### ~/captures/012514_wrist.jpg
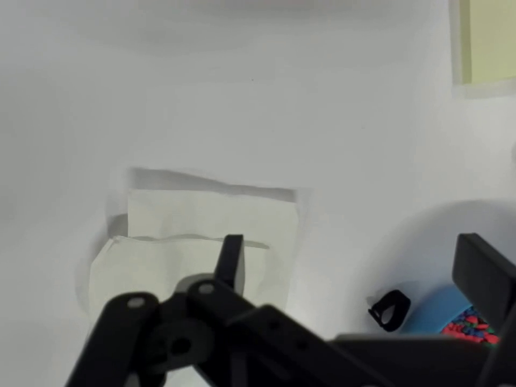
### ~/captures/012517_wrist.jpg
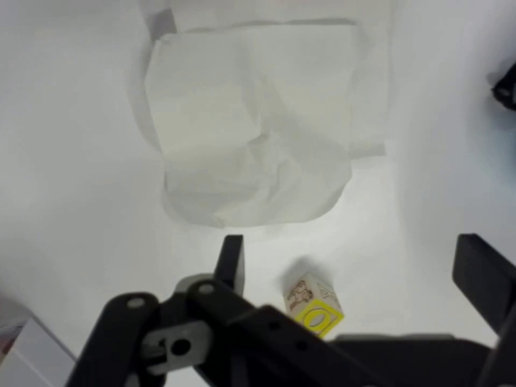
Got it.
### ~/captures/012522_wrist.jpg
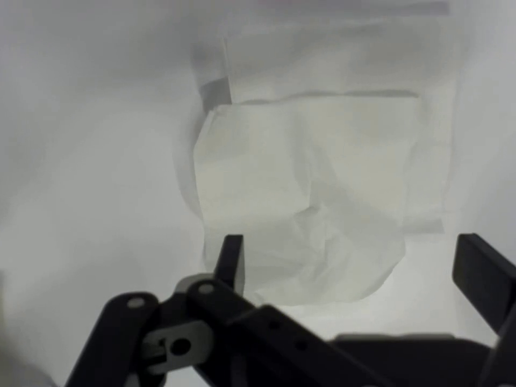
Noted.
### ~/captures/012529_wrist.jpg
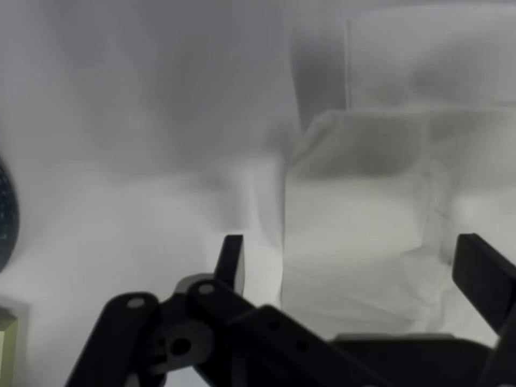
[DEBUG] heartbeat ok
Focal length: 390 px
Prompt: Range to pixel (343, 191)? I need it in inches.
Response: I'd estimate 6.6 in.

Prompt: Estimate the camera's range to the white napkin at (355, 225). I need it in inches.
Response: Approximately 6.8 in.

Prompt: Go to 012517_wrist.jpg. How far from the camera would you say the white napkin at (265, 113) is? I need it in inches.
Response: I'd estimate 9.4 in.

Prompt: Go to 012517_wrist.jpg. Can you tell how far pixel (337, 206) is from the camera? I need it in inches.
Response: Its depth is about 11.1 in.

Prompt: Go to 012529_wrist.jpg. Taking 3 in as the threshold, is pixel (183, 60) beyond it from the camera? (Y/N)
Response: Y

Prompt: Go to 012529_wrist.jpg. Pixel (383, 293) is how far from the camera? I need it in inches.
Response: It's about 7.1 in away.

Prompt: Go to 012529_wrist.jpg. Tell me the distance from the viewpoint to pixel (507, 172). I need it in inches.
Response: 6.4 in from the camera.

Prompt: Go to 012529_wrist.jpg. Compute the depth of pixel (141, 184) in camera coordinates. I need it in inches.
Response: It's 7.0 in away.

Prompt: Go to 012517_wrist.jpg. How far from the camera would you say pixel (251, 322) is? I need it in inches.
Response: Approximately 3.6 in.

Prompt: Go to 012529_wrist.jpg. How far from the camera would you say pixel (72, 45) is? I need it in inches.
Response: Estimated at 6.3 in.

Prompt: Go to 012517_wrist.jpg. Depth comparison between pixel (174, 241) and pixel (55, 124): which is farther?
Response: Pixel (174, 241).

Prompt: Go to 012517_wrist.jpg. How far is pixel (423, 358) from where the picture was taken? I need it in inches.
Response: Roughly 3.4 in.

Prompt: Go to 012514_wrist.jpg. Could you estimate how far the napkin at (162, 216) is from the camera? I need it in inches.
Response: I'd estimate 11.0 in.

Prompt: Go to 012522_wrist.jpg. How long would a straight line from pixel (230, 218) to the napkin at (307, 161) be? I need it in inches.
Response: They're about 2.2 in apart.

